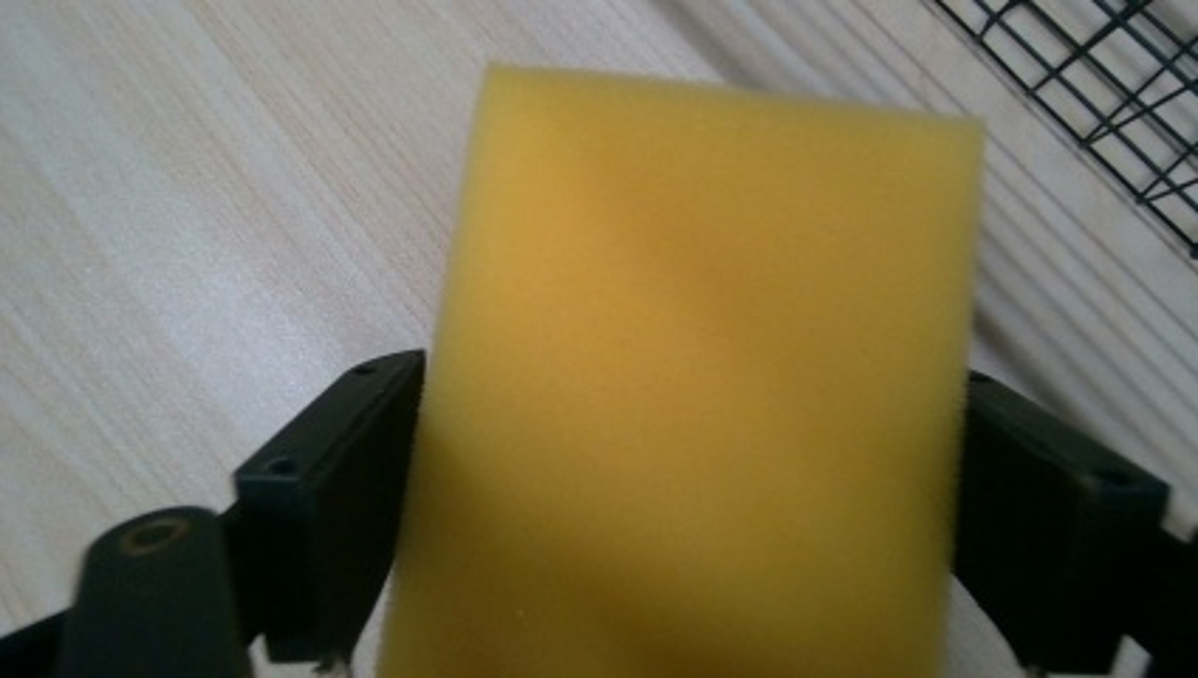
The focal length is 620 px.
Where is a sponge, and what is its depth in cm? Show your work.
Pixel: (707, 323)
Edge pixels: (432, 370), (958, 413)
Size in the image = √((958 - 432)² + (413 - 370)²) = 528 px
Physical size ≈ 6.4 cm
Depth = focal length × physical size / size in the image = 620 × 6.4 / 528 = 7.5 cm
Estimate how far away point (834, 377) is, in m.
0.071
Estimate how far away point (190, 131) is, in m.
0.120
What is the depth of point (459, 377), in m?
0.074
